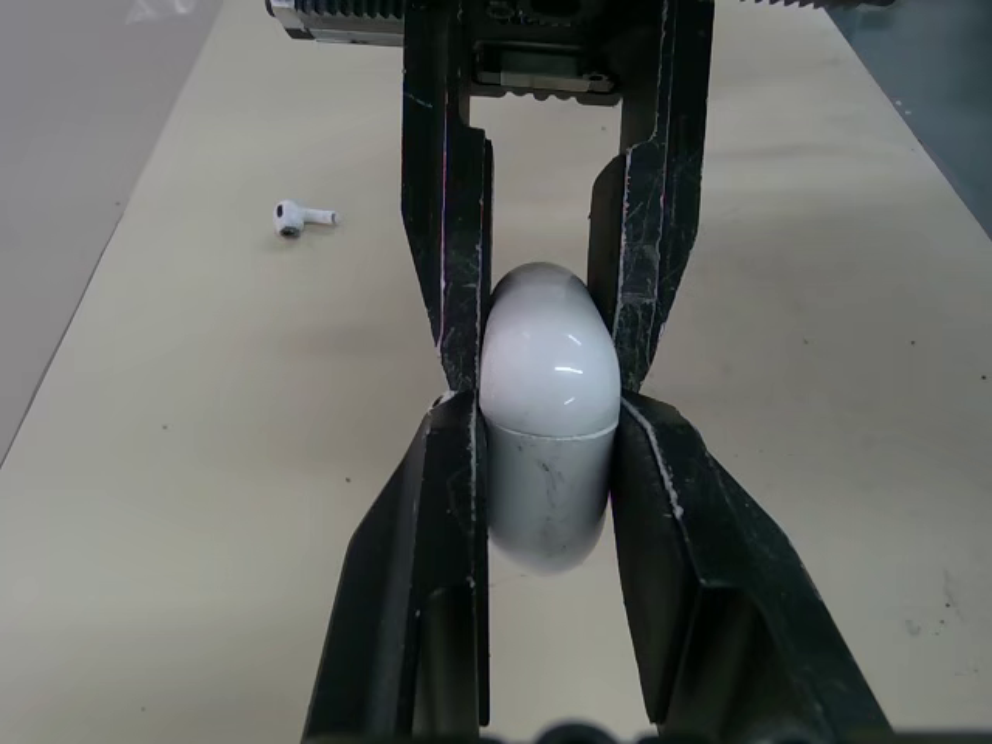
Query: What depth would a depth sensor at the camera report for the small white earbud?
A) 28 cm
B) 59 cm
Result: A
Query: I'm about to grab the white earbud case. How wide is it? A rough figure will do.
Result: 2 cm
